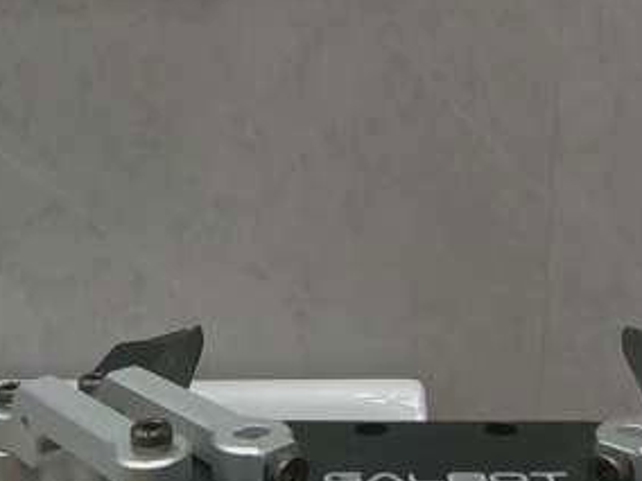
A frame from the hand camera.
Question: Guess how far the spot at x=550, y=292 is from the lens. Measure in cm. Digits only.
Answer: 57.7

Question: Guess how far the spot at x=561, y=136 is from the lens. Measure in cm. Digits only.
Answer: 54.7

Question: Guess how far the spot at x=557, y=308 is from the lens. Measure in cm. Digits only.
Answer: 58.0

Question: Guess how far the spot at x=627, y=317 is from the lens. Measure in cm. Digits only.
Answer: 58.4

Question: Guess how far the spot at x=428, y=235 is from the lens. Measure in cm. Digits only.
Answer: 56.3

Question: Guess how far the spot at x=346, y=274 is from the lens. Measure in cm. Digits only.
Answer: 56.8

